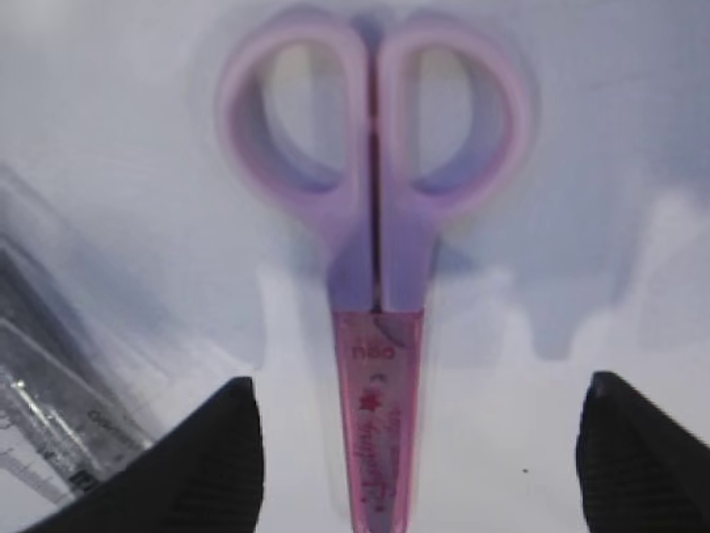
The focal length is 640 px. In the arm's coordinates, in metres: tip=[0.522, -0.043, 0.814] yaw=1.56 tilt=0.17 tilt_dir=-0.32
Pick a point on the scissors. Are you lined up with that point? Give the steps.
Scissors: pixel (377, 309)
Spot straight below the gripper: (418, 348)
Gap right in the image ≈ -0.008 m
Gap up in the image ≈ 0.010 m
Image right, in the arm's axes = (cos(yaw), sin(yaw)) = (cos(1.56), sin(1.56)) = (0.011, 1.000)
Image up, in the arm's axes = (-sin(yaw), cos(yaw)) = (-1.000, 0.011)
Move = gap right · image right + gap up · image up = -0.008 · (0.011, 1.000) + 0.010 · (-1.000, 0.011) = (-0.010, -0.008) m
Goal = tip + move = (0.522, -0.043) + (-0.010, -0.008) = (0.512, -0.051) m
Length of the move = √((-0.010)² + (-0.008)²) = 0.013 m
Lined up (within 0.02 m)? 0.013 < 0.02, so yes
